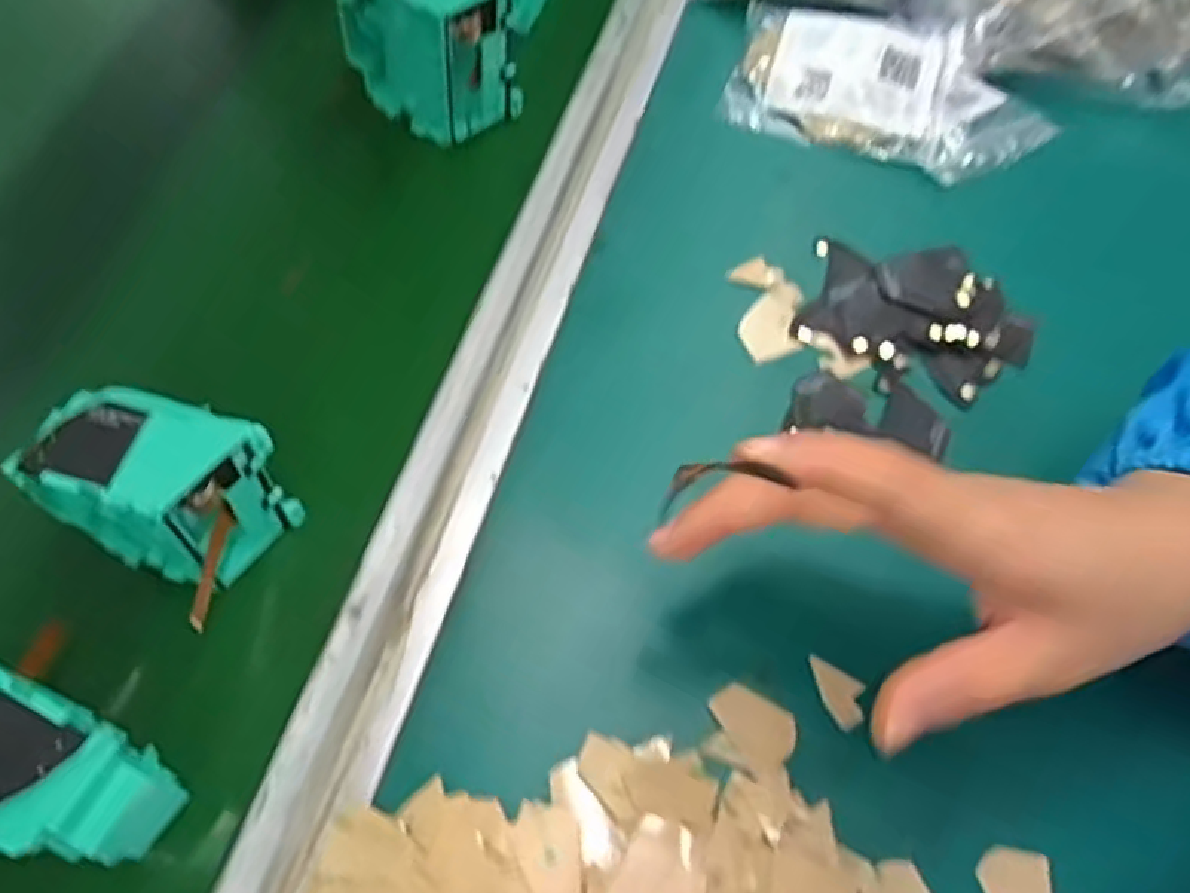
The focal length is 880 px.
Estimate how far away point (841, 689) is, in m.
0.319
